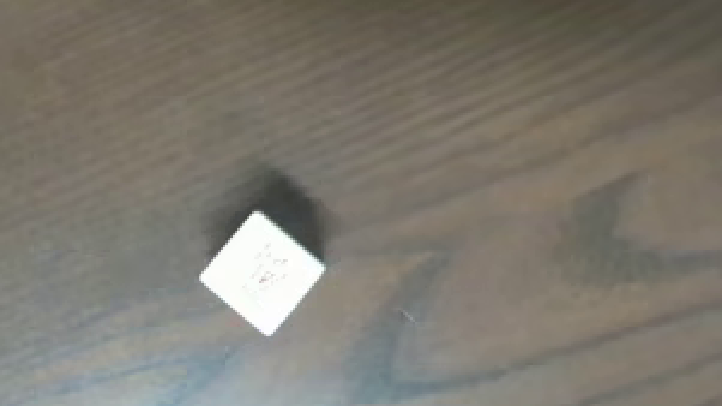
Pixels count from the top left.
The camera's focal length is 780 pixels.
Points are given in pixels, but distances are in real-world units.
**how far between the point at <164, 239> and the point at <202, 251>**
about 1.5 centimeters

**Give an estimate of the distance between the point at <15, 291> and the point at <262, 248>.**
about 9.8 centimeters

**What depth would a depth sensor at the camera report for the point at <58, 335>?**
about 27.9 centimeters

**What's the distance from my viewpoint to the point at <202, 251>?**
about 28.4 centimeters

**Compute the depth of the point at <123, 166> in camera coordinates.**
about 28.4 centimeters

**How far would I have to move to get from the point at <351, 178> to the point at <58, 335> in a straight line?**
about 12.1 centimeters

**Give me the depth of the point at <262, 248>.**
about 25.5 centimeters

